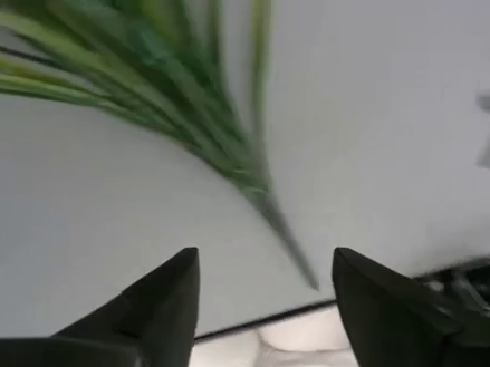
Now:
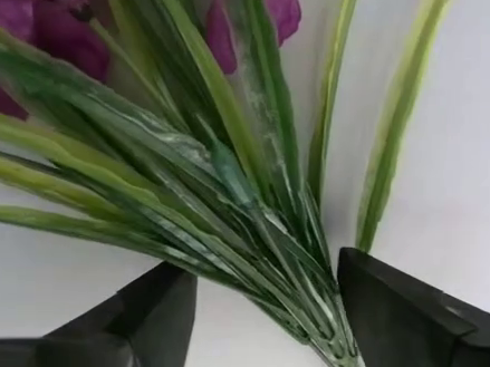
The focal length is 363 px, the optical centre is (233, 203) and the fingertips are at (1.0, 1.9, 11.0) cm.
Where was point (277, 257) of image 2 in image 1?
[193, 105]
